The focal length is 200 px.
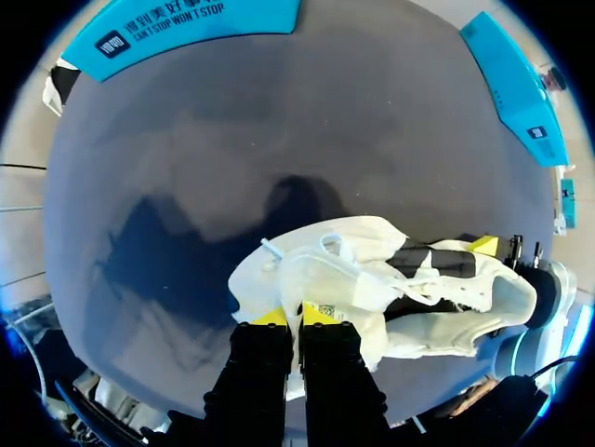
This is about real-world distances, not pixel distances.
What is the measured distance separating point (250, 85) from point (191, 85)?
74 millimetres

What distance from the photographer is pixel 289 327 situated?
0.10 metres

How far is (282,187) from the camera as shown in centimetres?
17.1

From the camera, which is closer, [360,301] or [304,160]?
[360,301]

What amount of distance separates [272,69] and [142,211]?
0.21 m

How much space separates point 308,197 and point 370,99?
0.430 feet

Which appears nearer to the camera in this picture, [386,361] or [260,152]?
[260,152]

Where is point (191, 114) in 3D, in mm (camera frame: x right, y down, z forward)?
(-111, -120, 160)

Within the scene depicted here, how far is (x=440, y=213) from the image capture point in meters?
0.18

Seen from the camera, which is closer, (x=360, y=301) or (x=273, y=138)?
(x=360, y=301)

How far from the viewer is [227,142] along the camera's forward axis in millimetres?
165

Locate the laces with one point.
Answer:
[327,246]

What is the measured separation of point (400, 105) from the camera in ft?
0.55

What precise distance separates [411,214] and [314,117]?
5.40 inches

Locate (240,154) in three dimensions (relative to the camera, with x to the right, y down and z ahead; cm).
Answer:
(-5.1, -6.8, 16.7)

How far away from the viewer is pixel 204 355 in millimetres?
180

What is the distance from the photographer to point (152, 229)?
167mm

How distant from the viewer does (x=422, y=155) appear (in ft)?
0.57
